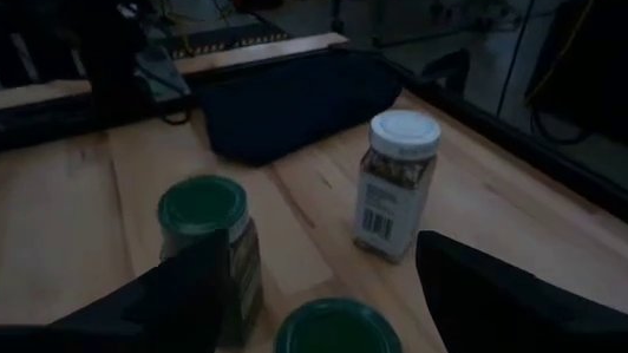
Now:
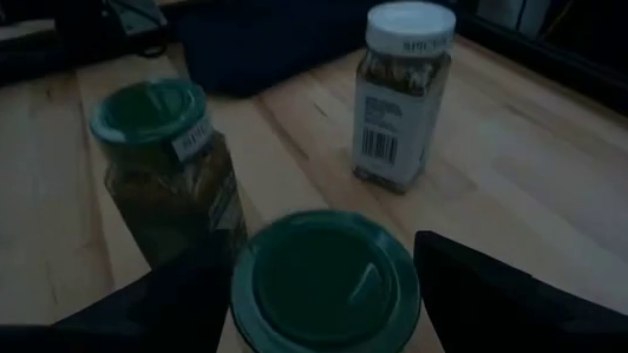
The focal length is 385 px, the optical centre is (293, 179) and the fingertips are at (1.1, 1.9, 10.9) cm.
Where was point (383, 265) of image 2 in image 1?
[381, 346]
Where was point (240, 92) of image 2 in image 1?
[256, 162]
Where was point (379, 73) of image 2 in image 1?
[379, 167]
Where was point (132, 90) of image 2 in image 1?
[189, 187]
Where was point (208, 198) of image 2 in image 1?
[241, 273]
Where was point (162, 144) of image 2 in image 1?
[214, 235]
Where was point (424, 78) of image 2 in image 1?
[415, 175]
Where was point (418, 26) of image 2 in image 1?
[411, 136]
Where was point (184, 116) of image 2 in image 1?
[231, 212]
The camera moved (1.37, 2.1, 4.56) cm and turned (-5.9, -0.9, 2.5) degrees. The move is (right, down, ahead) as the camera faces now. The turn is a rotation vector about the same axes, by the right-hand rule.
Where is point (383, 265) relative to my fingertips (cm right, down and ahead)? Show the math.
Match in image 1: (381, 346)
Lens distortion: small
Without the rotation = (381, 346) rotated by (5.9, 0.9, -2.5) degrees = (390, 297)
Parallax in y = 297 − 265 = 32 px
Pixels from centre = 297 − 179 = 118 px
Depth = (focal length × move down − pixels from centre × move ahead) / parallax = (385 × 2.1 − 118 × 4.56) / 32 = (808.5 − 538.08) / 32 = 270.42 / 32 = 8.5 cm
Right of the camera = (x − centre x) × depth / focal length = (383 − 293) × 8.5 / 385 = 2.0 cm
Down from the camera = (y − centre y) × depth / focal length = (265 − 179) × 8.5 / 385 = 1.9 cm
From the fingertips = (right, down, depth) − fingertips = (2.0, 1.9, 8.5) − (1.1, 1.9, 10.9) = (0.9, 0.0, -2.4) cm
Between the fingers? yes
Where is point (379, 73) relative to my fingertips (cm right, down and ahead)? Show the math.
Match in image 1: (379, 167)
Lens distortion: small
Without the rotation = (379, 167) rotated by (5.9, 0.9, -2.5) degrees = (385, 123)
Parallax in y = 123 − 73 = 50 px
Pixels from centre = 123 − 179 = -56 px
Depth = (focal length × move down − pixels from centre × move ahead) / parallax = (385 × 2.1 − (-56) × 4.56) / 50 = (808.5 − (-255.36)) / 50 = 1063.86 / 50 = 21.3 cm
Right of the camera = (x − centre x) × depth / focal length = (379 − 293) × 21.3 / 385 = 4.8 cm
Down from the camera = (y − centre y) × depth / focal length = (73 − 179) × 21.3 / 385 = -5.9 cm
From the fingertips = (right, down, depth) − fingertips = (4.8, -5.9, 21.3) − (1.1, 1.9, 10.9) = (3.7, -7.8, 10.4) cm
Between the fingers? no
